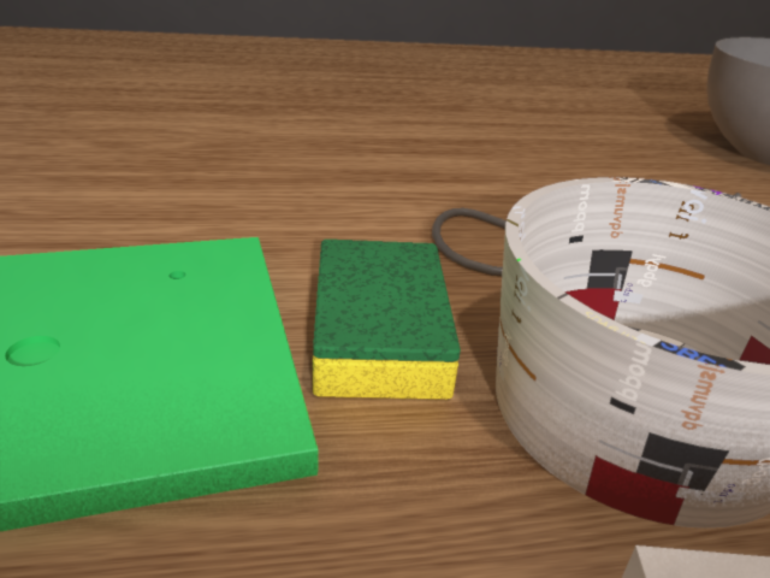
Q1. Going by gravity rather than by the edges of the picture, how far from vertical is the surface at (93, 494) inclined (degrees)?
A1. 1

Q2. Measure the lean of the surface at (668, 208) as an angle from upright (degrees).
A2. 6

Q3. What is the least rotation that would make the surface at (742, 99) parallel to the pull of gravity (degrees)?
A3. 11

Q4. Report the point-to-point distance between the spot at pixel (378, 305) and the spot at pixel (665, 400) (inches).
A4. 5

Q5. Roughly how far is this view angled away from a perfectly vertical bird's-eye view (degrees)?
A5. 58

